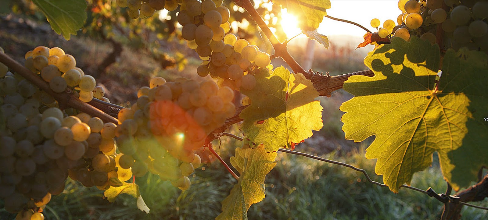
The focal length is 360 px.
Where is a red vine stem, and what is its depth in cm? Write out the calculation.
Location: (223, 162)
Opposite edges: (208, 146), (238, 179)
Size in the image = √((238 - 208)² + (179 - 146)²) = 45 px
Real size ≈ 5.5 cm
Distance from the camera = focal length × real size / size in the image = 360 × 5.5 / 45 = 44.0 cm
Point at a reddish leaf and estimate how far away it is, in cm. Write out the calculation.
Location: (373, 39)
Opposite edges: (357, 45), (388, 38)
Size in the image = √((388 - 357)² + (45 - 38)²) = 32 px
Real size ≈ 4.2 cm
Distance from the camera = focal length × real size / size in the image = 360 × 4.2 / 32 = 47.2 cm
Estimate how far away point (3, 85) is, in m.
0.341
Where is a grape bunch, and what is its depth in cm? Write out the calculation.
Location: (170, 127)
Opposite edges: (122, 168), (227, 86)
Size in the image = √((227 - 122)² + (168 - 86)²) = 133 px
Real size ≈ 12.6 cm
Distance from the camera = focal length × real size / size in the image = 360 × 12.6 / 133 = 34.1 cm
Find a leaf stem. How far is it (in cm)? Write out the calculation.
Location: (348, 22)
Opposite edges: (325, 15), (372, 32)
Size in the image = √((372 - 325)² + (32 - 15)²) = 50 px
Real size ≈ 6.9 cm
Distance from the camera = focal length × real size / size in the image = 360 × 6.9 / 50 = 49.7 cm
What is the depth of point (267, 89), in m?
0.421
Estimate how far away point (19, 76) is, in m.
0.354
